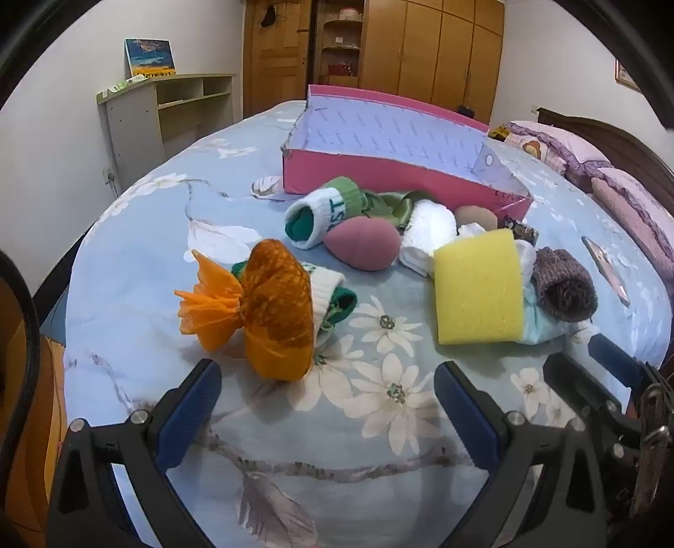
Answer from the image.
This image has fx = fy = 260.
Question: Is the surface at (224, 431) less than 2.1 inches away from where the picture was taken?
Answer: no

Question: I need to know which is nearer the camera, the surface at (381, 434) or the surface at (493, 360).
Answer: the surface at (381, 434)

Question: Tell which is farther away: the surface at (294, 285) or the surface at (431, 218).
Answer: the surface at (431, 218)

